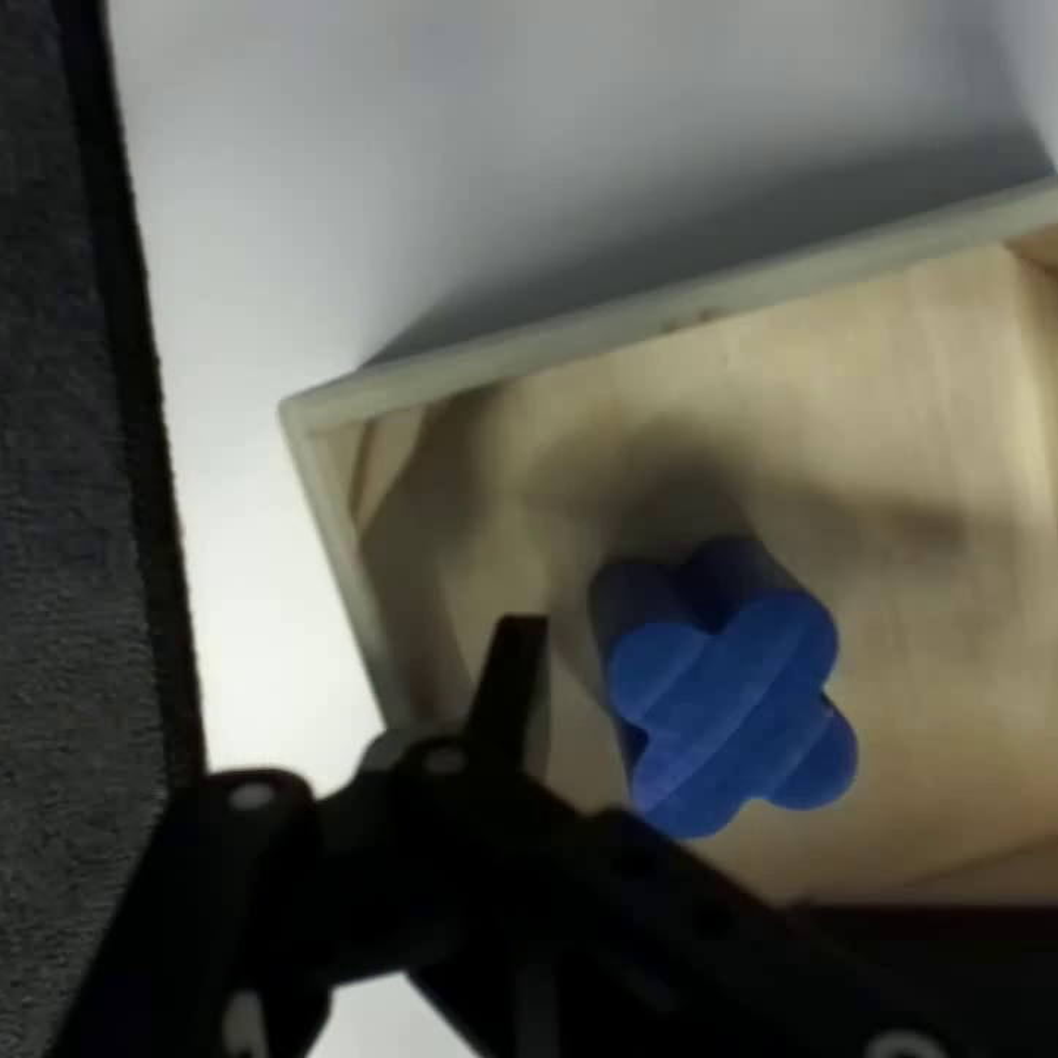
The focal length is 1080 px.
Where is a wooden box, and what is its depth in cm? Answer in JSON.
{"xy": [991, 398], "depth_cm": 19.8}
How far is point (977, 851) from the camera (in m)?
0.221
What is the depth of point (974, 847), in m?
0.221
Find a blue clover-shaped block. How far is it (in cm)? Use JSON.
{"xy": [716, 634], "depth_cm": 16.0}
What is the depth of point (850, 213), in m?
0.188
